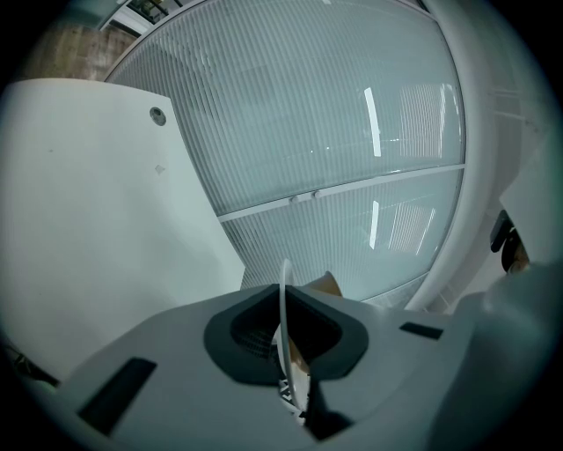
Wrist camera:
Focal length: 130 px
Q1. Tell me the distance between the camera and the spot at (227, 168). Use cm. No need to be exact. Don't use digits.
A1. forty-nine centimetres

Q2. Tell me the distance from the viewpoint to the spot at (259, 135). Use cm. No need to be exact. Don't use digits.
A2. forty-four centimetres

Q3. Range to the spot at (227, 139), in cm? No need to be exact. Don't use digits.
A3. forty-three centimetres

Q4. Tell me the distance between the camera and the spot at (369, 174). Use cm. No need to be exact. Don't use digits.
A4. fifty-two centimetres

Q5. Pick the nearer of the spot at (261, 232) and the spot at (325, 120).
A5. the spot at (325, 120)

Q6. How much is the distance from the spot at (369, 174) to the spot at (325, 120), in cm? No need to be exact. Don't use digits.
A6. thirty-one centimetres

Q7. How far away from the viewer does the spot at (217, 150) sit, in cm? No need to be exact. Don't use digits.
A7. forty-five centimetres

